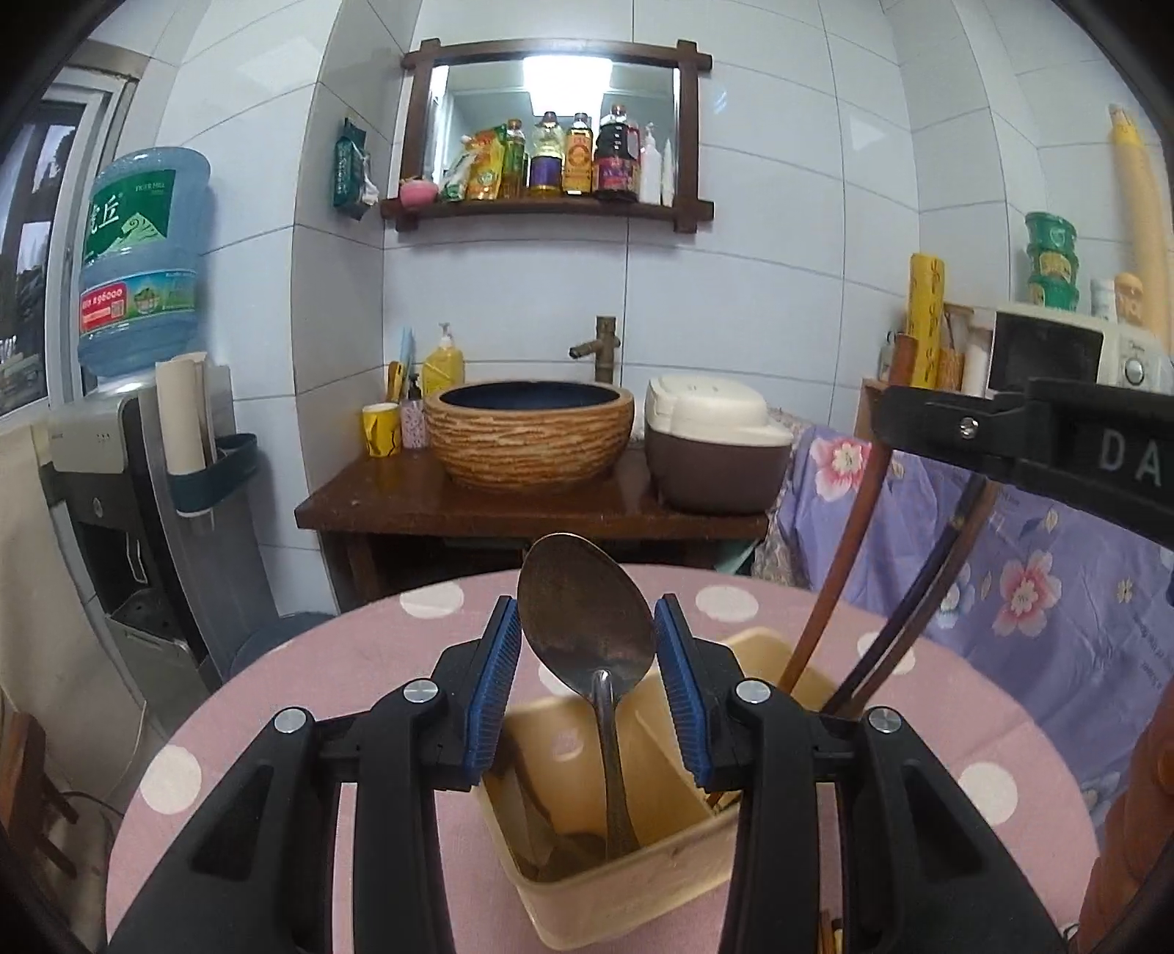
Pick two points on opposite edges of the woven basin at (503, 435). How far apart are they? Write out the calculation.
Physical size ≈ 33.0 cm
Edges: (431, 435), (629, 435)
Size in pixels = 629 − 431 = 198 px
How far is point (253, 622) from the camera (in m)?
0.690
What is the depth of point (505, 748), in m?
0.138
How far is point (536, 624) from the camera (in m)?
0.122
